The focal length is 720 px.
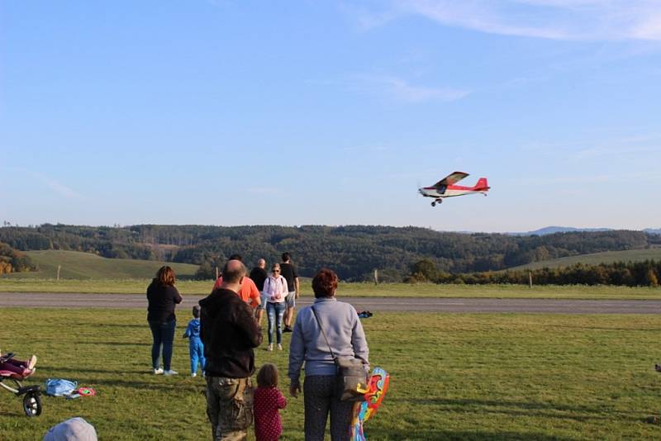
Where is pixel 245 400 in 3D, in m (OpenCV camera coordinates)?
(-0.70, 1.50, 5.95)

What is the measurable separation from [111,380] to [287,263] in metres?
6.29

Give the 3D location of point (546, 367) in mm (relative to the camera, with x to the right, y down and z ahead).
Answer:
(3809, 2586, 12633)

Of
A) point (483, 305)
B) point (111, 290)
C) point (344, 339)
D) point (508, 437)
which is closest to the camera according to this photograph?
point (344, 339)

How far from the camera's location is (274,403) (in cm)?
616

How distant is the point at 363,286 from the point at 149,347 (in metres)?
26.8

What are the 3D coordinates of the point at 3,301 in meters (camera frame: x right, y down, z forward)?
(-12.48, 3.08, 27.38)

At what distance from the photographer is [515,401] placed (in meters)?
9.73

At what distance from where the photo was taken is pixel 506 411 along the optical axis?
29.9 feet

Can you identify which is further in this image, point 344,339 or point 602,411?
point 602,411

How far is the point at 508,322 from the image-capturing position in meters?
20.8

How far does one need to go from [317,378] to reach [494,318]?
17.2 metres

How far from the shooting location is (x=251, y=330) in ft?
19.1

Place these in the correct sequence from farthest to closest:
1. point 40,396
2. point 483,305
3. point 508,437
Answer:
point 483,305
point 40,396
point 508,437

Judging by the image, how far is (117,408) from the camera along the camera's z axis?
29.8 feet

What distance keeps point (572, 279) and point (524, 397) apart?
42.7 m

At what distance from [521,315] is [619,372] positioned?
1107 cm

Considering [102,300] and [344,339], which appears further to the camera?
[102,300]

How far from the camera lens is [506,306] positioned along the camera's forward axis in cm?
2736

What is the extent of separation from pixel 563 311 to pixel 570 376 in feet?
46.4

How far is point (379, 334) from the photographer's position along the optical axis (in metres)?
17.2

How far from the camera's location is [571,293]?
1438 inches

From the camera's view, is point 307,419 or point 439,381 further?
point 439,381
